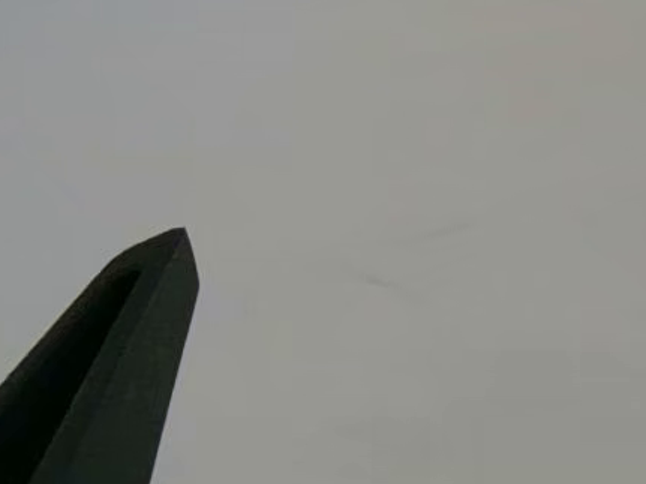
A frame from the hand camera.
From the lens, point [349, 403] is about 0.28m away.
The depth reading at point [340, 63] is 0.45m.
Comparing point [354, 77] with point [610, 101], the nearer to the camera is point [610, 101].
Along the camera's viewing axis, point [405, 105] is 0.40m out.
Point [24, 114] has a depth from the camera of 0.48m.
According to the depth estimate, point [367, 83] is 0.43m from the camera.
